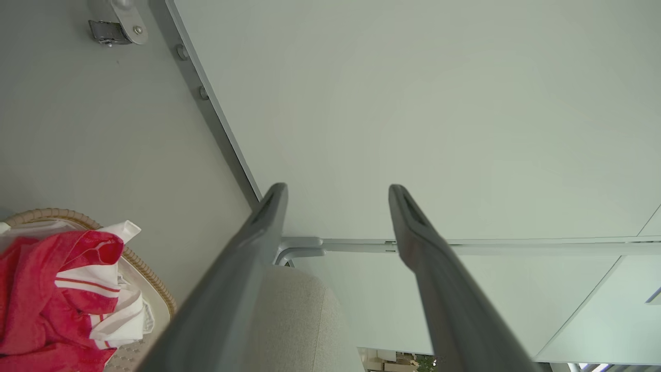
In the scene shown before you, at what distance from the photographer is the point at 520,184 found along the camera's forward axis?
2.103 ft

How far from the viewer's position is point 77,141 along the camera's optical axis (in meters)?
0.395

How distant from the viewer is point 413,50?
493mm

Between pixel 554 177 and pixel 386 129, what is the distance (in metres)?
0.440

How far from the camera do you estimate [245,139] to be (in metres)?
0.689

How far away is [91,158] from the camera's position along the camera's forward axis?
0.415m

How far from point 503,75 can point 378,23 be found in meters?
0.268

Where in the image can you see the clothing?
(31, 289)

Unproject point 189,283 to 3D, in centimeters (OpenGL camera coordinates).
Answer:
(-35.1, -26.3, -60.9)

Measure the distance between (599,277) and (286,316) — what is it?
3.421 feet

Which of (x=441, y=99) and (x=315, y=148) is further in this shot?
(x=315, y=148)

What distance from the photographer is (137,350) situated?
0.375m

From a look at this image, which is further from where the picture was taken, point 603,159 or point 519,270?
point 519,270

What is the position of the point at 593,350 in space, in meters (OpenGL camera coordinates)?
(1.298, -0.861, -1.142)

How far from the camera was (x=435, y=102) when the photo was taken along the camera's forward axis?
54.9 cm

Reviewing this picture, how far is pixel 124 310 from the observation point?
0.340 meters

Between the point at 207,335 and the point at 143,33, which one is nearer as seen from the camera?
the point at 207,335

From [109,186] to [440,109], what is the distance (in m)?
0.680
